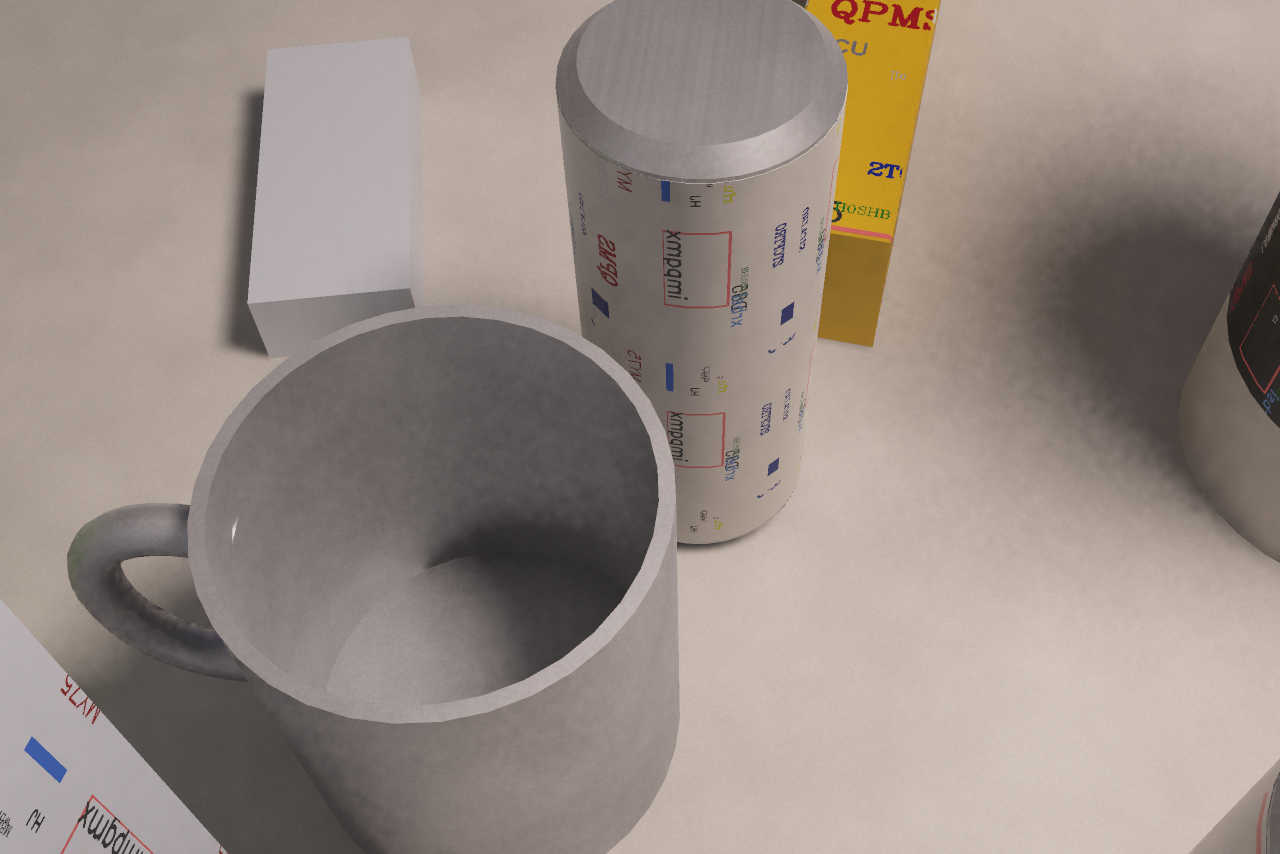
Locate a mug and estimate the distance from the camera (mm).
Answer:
(433, 580), 336 mm

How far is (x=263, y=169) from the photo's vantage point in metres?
0.390

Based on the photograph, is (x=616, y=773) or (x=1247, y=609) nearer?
(x=616, y=773)

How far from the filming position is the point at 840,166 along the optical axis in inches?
14.01

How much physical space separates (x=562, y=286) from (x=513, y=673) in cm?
12.1

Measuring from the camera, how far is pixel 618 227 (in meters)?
0.253

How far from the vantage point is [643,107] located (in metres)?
0.240

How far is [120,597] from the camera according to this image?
0.279 meters

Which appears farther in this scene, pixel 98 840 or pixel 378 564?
pixel 378 564

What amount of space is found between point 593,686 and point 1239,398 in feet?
0.590

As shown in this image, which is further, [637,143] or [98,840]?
[637,143]

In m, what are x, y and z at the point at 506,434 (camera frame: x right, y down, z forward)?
(-0.029, 0.002, 0.296)

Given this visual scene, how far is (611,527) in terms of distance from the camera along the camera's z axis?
307mm

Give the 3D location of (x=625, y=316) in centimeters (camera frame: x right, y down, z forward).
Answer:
(-0.3, -2.2, 27.4)

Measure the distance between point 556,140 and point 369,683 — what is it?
18.6cm

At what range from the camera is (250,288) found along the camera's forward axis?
36.5cm

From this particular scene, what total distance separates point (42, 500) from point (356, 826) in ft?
0.456

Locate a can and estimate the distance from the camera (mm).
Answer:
(707, 230), 246 mm

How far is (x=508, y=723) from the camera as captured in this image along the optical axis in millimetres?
225
